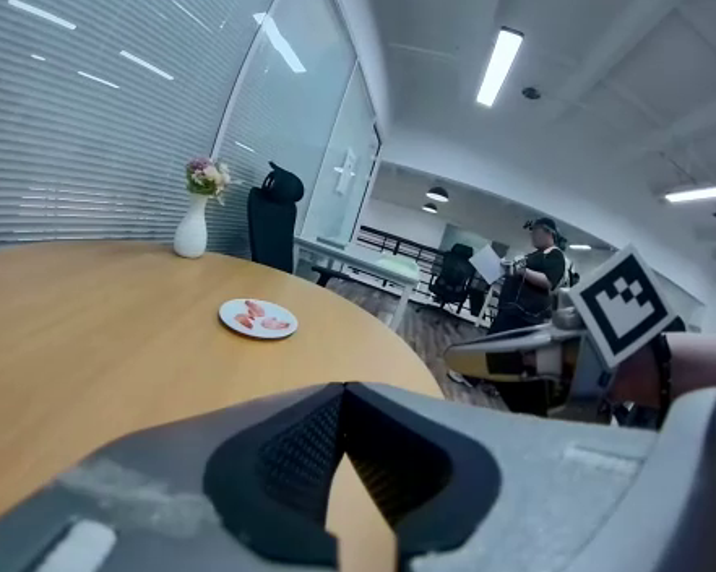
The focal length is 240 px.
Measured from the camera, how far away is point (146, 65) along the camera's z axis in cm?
40.4

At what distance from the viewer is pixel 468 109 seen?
10.120ft

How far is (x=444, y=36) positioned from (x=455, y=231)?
3137mm

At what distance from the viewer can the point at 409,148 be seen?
343.6 centimetres

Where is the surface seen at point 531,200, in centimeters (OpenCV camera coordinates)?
(265.7, -120.8, 319.6)

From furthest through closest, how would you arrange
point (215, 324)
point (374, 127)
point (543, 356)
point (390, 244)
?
point (390, 244)
point (374, 127)
point (215, 324)
point (543, 356)

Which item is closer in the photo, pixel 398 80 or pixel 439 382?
pixel 439 382

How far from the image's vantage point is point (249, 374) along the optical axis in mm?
315

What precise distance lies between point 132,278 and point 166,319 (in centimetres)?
18.3

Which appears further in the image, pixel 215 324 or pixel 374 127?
pixel 374 127

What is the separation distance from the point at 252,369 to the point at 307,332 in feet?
0.574

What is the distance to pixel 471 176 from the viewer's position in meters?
3.343

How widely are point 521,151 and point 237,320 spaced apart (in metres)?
4.322

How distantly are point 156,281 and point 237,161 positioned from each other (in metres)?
0.813

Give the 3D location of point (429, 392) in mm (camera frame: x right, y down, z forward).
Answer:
(128, 191, 424)

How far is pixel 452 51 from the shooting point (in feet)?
7.047

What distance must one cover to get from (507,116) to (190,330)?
453.4 cm

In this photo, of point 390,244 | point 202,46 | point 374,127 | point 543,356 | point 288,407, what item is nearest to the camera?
point 288,407

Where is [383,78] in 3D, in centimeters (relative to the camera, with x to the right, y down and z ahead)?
(36.4, -241.8, 229.3)

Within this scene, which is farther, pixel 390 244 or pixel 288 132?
pixel 390 244

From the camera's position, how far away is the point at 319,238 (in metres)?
1.952

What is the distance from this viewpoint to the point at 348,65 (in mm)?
1519

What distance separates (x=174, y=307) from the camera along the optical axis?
15.00 inches
